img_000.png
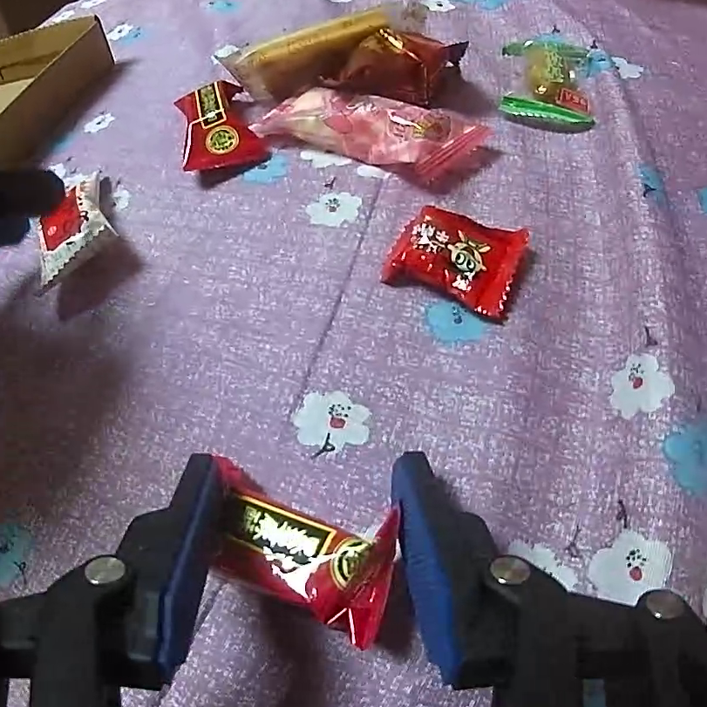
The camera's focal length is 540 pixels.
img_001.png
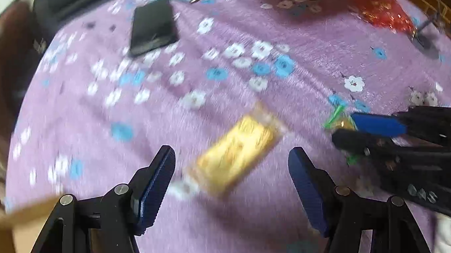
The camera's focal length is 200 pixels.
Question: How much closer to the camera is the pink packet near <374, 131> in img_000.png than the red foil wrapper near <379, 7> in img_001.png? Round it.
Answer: 0.09 m.

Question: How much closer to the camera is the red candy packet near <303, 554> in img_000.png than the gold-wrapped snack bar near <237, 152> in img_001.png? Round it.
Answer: 0.06 m.

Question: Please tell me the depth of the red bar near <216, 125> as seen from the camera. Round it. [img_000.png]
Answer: 0.22 m.

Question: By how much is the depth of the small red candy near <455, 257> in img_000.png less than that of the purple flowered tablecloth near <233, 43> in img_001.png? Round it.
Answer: 0.10 m.

